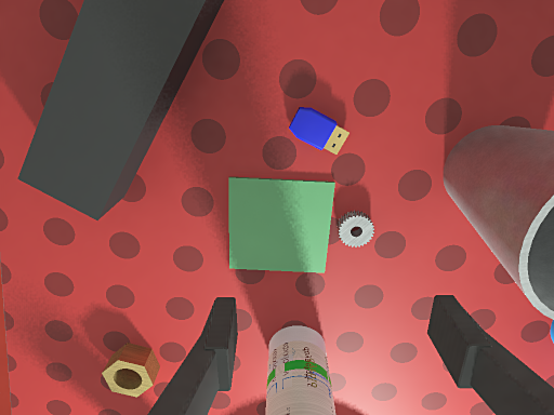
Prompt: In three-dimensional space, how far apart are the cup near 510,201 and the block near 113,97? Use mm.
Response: About 173 millimetres, straight-line.

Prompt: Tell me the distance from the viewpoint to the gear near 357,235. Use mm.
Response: Somewhere near 223 millimetres.

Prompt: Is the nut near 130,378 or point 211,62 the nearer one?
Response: Point 211,62 is closer to the camera.

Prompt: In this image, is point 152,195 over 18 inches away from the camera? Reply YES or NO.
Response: NO

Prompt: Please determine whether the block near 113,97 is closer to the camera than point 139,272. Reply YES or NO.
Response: YES

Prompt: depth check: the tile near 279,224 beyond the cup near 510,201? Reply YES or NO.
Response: YES

